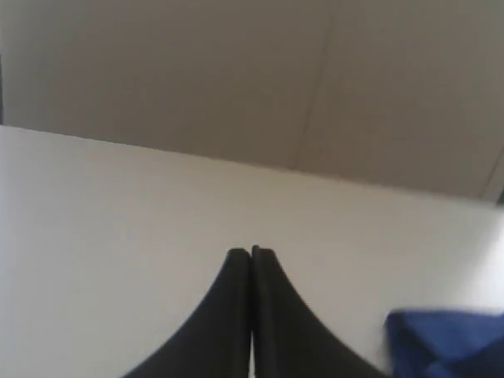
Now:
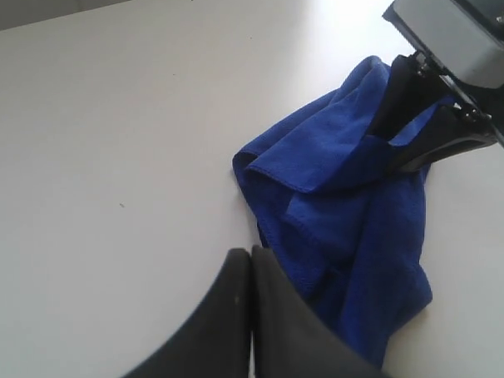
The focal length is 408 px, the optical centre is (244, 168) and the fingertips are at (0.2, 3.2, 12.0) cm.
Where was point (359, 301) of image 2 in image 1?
out of view
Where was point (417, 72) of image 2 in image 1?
out of view
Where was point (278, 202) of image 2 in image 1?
[420, 362]
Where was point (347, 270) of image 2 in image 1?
out of view
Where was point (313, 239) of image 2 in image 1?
out of view
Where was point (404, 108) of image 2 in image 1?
out of view
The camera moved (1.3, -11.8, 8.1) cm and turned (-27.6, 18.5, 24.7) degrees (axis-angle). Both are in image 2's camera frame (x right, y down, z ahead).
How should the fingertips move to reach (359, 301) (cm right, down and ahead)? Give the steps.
In image 1: out of view, so can't triangulate
Depth ~ 26.6 cm
Right of the camera ~ 7.4 cm
Down from the camera ~ 8.5 cm
From the fingertips = (right, down, depth) - fingertips = (7.4, 8.5, 26.6) - (0.2, 3.2, 12.0) = (7.2, 5.3, 14.6) cm
Would closing now pinch that exact spot? no
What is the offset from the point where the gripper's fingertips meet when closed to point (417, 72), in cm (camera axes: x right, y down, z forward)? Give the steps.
In image 1: out of view, so can't triangulate
Depth ~ 27.4 cm
Right of the camera = (x - centre x) * depth / focal length = (417 - 244) * 27.4 / 408 = 11.6 cm
Down from the camera = (y - centre y) * depth / focal length = (72 - 168) * 27.4 / 408 = -6.4 cm
From the fingertips = (right, down, depth) - fingertips = (11.6, -6.4, 27.4) - (0.2, 3.2, 12.0) = (11.4, -9.6, 15.4) cm
Would closing now pinch that exact spot? no
